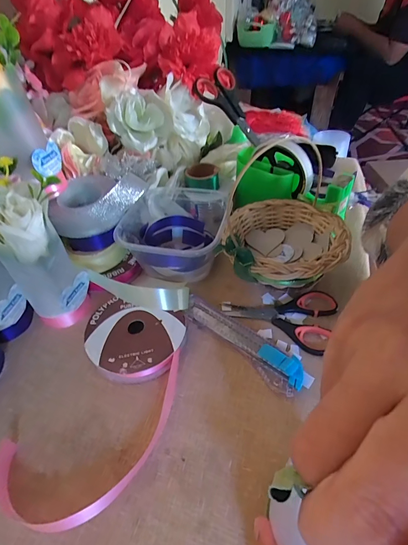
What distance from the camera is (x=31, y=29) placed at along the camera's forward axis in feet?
1.178

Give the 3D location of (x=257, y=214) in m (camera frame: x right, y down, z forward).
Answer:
(0.064, -0.069, 0.378)

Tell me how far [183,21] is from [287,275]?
35.3 cm

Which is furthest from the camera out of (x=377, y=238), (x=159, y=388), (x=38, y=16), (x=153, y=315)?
(x=38, y=16)

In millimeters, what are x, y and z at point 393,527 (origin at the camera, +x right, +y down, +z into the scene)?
(39, 53, 65)

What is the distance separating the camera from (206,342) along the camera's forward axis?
0.307m

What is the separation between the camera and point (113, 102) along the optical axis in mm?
375

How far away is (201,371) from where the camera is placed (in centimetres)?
28.5

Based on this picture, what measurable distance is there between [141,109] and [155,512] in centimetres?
41.4

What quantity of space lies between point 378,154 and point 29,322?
1.995 m

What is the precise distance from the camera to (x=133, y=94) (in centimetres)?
38.1

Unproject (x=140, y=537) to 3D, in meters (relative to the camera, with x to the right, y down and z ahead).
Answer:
(-0.041, 0.172, 0.204)

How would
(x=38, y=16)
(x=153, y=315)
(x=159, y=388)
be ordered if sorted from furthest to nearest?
(x=38, y=16) > (x=153, y=315) > (x=159, y=388)

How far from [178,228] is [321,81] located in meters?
1.569

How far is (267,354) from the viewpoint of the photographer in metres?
0.281

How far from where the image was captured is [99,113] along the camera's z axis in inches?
15.54

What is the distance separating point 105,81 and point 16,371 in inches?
12.87

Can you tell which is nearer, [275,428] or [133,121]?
[275,428]

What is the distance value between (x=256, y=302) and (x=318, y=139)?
73.0 centimetres

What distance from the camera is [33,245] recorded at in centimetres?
25.2

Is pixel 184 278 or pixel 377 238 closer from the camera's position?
pixel 377 238

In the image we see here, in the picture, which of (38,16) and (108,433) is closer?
(108,433)

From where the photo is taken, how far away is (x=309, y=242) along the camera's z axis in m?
0.355
